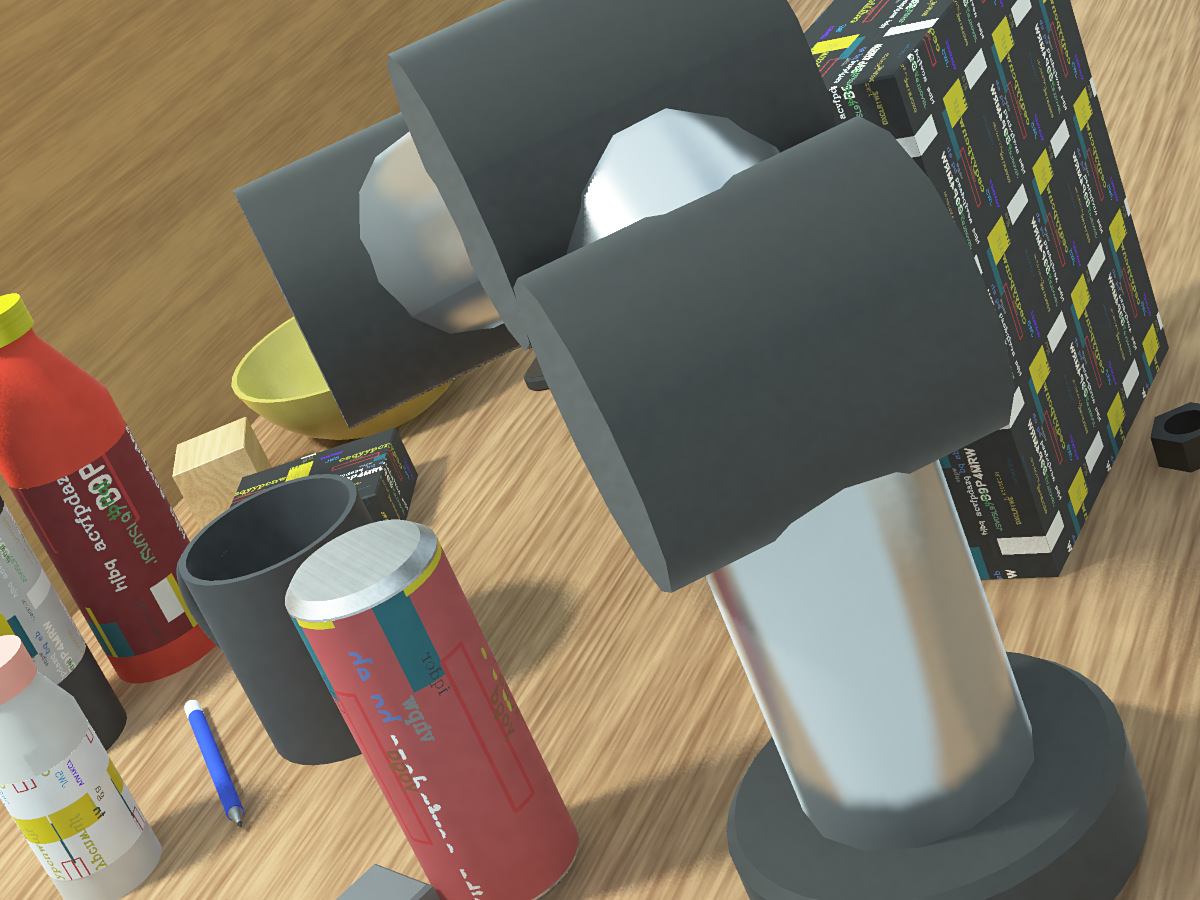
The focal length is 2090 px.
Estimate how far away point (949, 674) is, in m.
0.584
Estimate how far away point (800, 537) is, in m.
0.556
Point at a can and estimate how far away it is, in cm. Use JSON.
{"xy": [432, 713], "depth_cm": 66.5}
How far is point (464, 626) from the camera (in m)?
0.671
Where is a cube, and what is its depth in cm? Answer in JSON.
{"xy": [217, 468], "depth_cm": 105.6}
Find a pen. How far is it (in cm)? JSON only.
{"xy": [214, 762], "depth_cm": 85.5}
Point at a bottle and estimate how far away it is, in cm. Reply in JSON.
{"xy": [93, 504], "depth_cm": 91.6}
